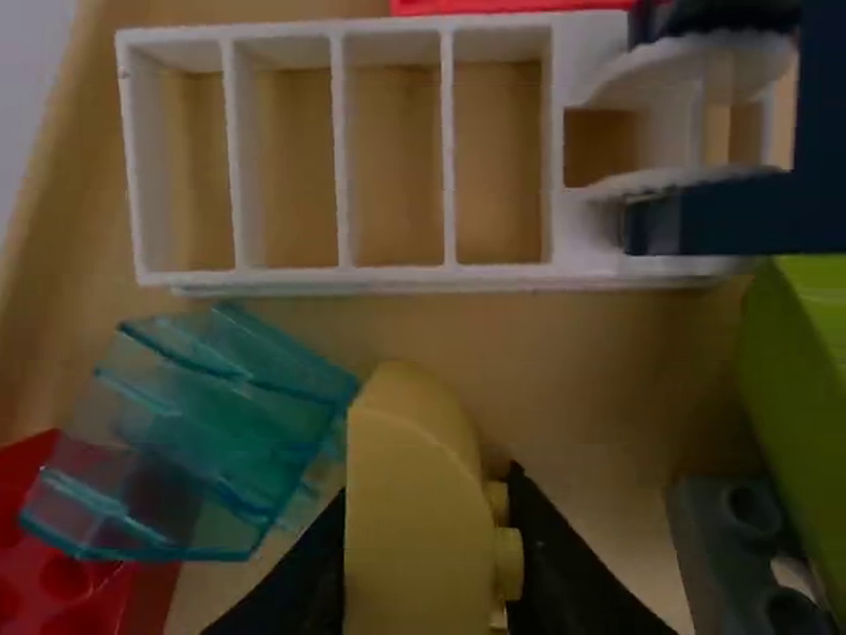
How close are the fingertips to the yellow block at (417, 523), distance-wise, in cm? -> It measures 2.7 cm.
